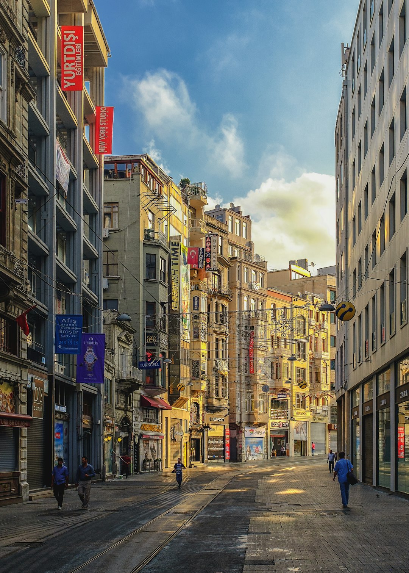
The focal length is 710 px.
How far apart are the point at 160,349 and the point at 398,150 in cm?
3596

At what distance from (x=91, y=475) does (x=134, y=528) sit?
596 centimetres

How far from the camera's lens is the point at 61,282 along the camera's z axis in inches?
1511

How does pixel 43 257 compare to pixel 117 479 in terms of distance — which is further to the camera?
pixel 117 479

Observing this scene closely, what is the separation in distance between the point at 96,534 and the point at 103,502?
34.0 feet

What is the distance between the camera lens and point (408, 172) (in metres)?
24.8

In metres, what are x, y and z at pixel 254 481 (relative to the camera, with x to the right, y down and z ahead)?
(2.93, 11.40, 41.62)

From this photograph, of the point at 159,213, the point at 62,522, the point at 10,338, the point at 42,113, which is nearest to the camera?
the point at 62,522

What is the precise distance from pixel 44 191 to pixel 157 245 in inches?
1128

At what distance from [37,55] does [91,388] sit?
19.1 meters

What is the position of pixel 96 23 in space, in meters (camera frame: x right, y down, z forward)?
(-6.68, -16.26, 44.00)

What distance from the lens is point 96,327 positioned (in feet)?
147

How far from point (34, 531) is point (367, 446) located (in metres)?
22.6

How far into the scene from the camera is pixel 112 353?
49.6m

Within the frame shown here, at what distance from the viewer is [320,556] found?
12594mm

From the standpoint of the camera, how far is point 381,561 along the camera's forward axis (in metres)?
11.9

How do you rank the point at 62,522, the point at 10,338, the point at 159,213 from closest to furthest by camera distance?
1. the point at 62,522
2. the point at 10,338
3. the point at 159,213

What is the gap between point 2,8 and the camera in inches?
991

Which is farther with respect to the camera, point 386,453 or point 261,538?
point 386,453

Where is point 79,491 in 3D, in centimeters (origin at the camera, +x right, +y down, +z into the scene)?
(-410, 673, 2339)

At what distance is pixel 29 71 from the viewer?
109ft

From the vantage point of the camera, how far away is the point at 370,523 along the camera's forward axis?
17.6 meters

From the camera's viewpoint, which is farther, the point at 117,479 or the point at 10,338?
the point at 117,479
